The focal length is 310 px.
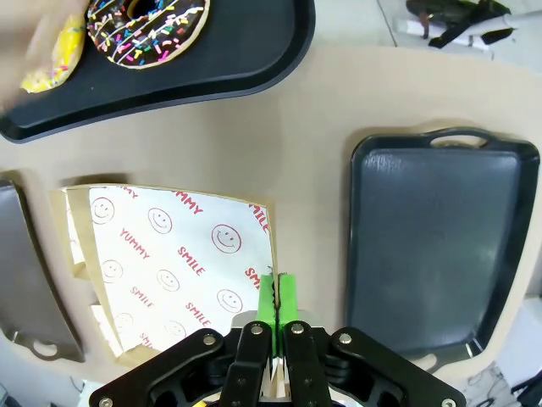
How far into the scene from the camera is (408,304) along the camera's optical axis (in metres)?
0.415

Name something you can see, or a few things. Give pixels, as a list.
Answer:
- box (174,259)
- chocolate sprinkled donut (149,30)

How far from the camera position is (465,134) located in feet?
0.982

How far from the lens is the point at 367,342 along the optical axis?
0.306 feet

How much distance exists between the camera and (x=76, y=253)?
399mm

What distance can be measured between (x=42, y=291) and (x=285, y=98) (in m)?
0.524

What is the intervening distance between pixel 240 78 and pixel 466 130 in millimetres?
258

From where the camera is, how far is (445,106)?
0.318 m

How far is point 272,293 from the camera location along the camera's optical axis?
126mm

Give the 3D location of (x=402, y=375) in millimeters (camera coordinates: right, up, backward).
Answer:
(38, -48, -76)

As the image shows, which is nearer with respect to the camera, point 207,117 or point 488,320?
point 207,117

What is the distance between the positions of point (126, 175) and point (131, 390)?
1.112 ft

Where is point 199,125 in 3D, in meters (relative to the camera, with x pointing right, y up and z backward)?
(-0.087, 0.097, -0.337)

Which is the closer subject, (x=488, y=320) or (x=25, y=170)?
(x=25, y=170)

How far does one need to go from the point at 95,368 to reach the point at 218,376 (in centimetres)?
61.5

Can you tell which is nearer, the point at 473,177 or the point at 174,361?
the point at 174,361

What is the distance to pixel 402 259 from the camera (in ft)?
1.270

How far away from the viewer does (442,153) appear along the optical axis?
0.335 meters
